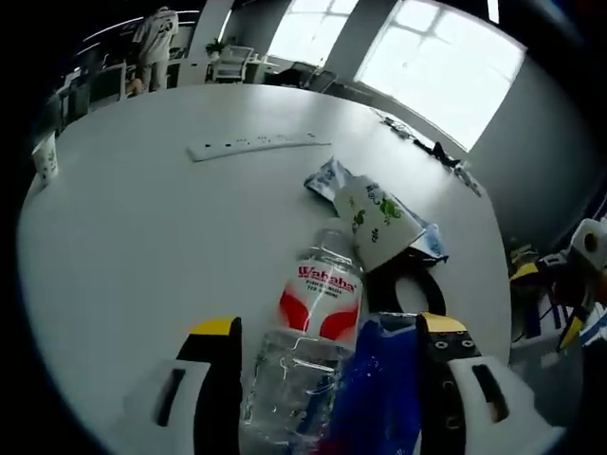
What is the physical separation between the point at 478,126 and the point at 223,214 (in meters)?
2.431

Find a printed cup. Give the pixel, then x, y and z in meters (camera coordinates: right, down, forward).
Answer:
(376, 222), at (0.048, -0.010, 0.174)

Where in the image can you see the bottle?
[313, 341]

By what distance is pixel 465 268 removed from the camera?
0.962ft

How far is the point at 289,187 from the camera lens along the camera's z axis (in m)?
0.254

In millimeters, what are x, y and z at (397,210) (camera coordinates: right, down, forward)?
(69, -21, 174)

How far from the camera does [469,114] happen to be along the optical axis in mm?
1434

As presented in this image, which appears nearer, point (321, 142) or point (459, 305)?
point (459, 305)

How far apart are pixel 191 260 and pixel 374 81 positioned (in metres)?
2.797

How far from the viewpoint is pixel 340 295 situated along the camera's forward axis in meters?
0.112

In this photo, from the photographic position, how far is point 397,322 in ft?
0.451

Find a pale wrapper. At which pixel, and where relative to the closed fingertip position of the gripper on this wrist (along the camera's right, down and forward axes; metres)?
(327, 180), offset (0.010, -0.123, 0.144)

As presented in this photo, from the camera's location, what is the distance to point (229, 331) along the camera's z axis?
0.280 feet

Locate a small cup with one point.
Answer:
(43, 155)

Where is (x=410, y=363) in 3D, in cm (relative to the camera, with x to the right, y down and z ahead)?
(6.5, 9.6, 11.5)

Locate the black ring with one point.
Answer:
(408,295)

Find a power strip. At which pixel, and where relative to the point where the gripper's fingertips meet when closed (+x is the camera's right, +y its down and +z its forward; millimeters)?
(250, 145), offset (-115, -195, 168)

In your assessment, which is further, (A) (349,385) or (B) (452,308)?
(B) (452,308)

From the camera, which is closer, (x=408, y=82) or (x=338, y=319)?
(x=338, y=319)

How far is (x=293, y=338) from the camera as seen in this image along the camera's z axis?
91 millimetres

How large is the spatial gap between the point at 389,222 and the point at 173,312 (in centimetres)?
19.3

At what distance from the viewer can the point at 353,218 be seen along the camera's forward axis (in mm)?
185

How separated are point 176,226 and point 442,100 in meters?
2.532
